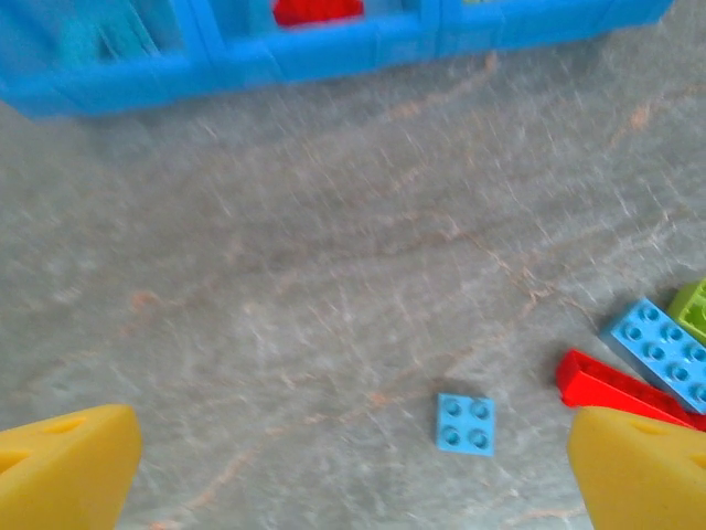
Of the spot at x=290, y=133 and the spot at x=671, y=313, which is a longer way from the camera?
The spot at x=290, y=133
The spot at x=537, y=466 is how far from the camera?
263 mm
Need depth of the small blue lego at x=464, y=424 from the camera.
254 mm
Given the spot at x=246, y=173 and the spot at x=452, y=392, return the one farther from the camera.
The spot at x=246, y=173
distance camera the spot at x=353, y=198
314 mm
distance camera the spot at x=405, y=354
285 mm
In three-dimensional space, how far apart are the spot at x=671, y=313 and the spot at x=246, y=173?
298 mm
